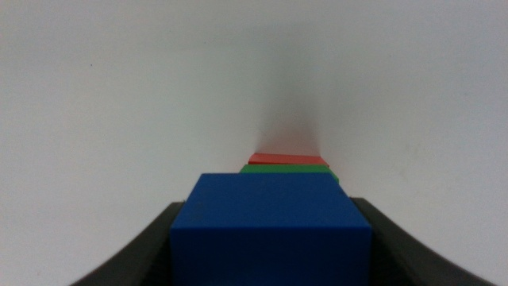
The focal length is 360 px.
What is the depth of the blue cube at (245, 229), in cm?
9.9
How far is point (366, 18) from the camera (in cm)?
25.9
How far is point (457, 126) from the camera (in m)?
0.257
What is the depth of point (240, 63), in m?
0.261
